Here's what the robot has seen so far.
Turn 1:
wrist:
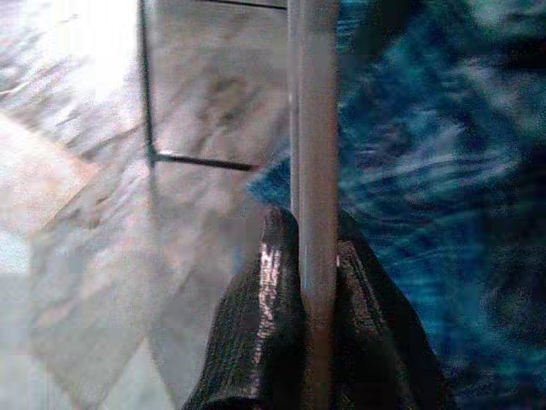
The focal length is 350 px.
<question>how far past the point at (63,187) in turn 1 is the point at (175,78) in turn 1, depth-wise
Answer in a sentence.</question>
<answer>How much farther the point at (175,78) in turn 1 is than the point at (63,187) in turn 1 from the camera: 178 millimetres.</answer>
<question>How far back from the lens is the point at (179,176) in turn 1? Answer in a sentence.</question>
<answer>Seen from the camera, the point at (179,176) in turn 1 lies at a depth of 770 millimetres.</answer>
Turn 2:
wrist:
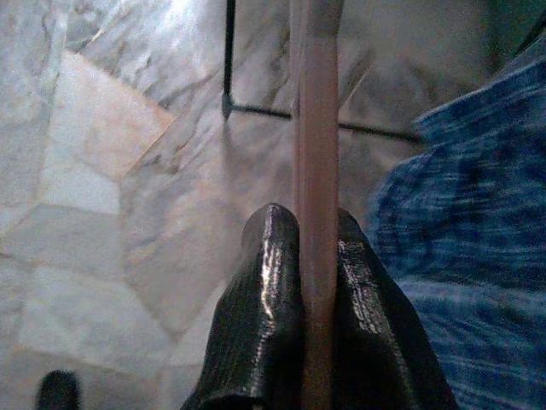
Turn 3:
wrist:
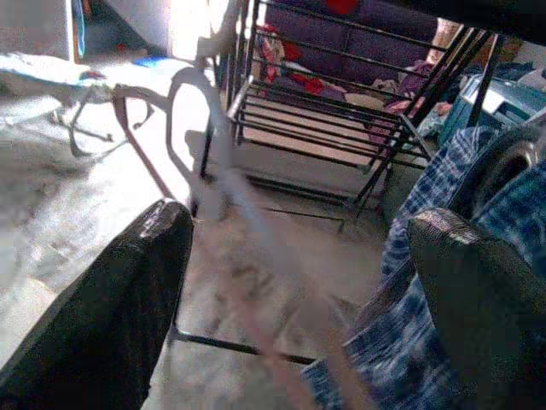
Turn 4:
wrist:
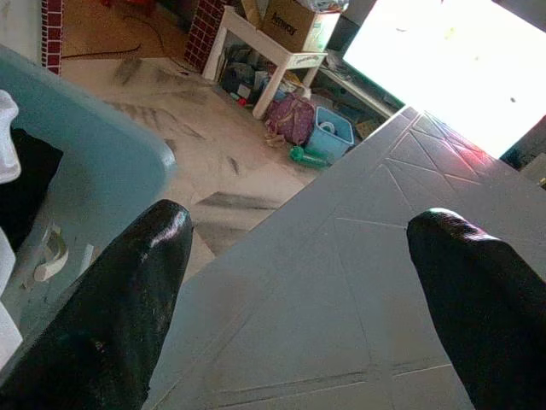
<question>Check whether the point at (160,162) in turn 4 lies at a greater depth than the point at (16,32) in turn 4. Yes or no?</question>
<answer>No.</answer>
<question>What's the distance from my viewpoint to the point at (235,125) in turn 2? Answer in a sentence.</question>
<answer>The camera's distance to the point at (235,125) in turn 2 comes out to 768 millimetres.</answer>
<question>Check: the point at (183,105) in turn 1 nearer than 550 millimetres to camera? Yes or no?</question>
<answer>No.</answer>
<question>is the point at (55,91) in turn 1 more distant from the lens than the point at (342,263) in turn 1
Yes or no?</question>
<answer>Yes.</answer>
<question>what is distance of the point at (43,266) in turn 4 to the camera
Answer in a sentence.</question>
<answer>The point at (43,266) in turn 4 has a depth from the camera of 307 millimetres.</answer>
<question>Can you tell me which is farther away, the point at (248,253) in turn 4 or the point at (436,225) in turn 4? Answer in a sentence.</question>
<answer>When the point at (248,253) in turn 4 and the point at (436,225) in turn 4 are compared by camera distance, the farther is the point at (248,253) in turn 4.</answer>
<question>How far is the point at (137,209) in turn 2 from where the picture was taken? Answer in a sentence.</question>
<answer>From where the picture was taken, the point at (137,209) in turn 2 is about 687 millimetres away.</answer>
